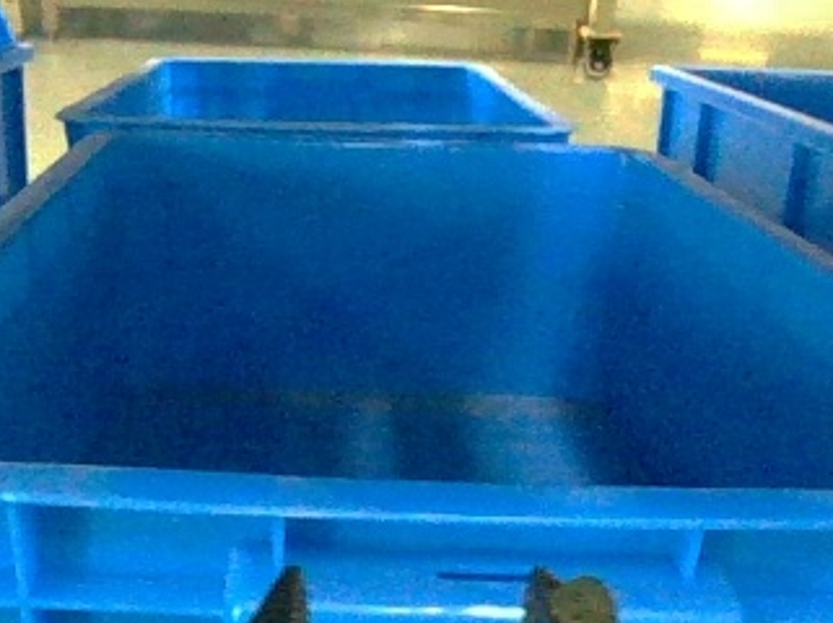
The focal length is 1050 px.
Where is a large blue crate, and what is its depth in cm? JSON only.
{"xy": [419, 102], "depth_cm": 101.0}
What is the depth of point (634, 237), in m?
0.572
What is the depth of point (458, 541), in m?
0.207
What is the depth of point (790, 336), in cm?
39.3
